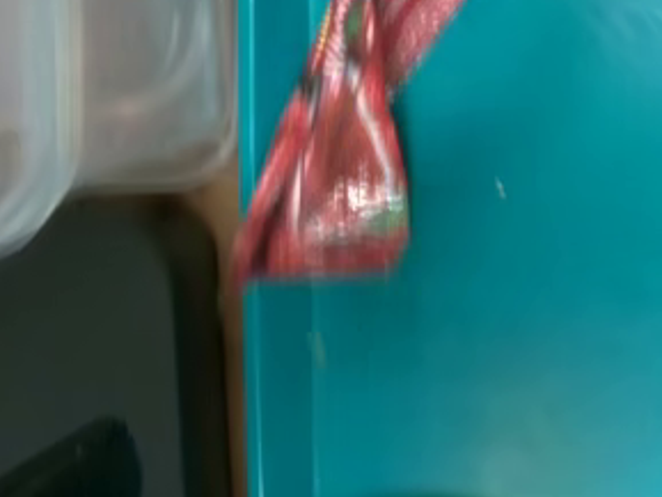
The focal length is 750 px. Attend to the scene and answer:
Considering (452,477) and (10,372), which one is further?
(10,372)

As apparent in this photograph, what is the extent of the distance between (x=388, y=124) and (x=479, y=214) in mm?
41

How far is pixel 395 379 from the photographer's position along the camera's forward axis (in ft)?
0.757

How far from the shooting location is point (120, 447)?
97mm

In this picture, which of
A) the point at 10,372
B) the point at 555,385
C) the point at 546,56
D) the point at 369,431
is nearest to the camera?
the point at 546,56

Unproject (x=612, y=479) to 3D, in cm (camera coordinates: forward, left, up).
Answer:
(21.9, -8.4, -6.9)

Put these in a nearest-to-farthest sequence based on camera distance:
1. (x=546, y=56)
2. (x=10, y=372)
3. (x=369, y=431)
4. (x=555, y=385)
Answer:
(x=546, y=56) → (x=555, y=385) → (x=369, y=431) → (x=10, y=372)

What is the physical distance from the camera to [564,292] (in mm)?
209

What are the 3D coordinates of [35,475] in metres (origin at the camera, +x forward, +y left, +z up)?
(0.082, 0.030, -0.023)

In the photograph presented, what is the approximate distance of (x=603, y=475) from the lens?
21.9 cm

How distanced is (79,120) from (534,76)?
138mm

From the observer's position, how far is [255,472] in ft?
0.769

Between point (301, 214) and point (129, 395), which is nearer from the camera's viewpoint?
point (301, 214)

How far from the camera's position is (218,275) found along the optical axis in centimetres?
23.7

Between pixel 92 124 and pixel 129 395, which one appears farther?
pixel 129 395

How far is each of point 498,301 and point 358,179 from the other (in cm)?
5.6

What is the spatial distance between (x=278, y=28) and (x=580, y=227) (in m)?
0.101

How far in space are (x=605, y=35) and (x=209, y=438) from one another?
169 mm

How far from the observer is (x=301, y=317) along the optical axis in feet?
0.762

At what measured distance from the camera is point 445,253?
0.710 ft

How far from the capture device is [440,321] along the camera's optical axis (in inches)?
8.75

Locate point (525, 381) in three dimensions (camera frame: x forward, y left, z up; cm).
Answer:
(21.9, -5.8, -3.9)

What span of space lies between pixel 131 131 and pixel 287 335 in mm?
78
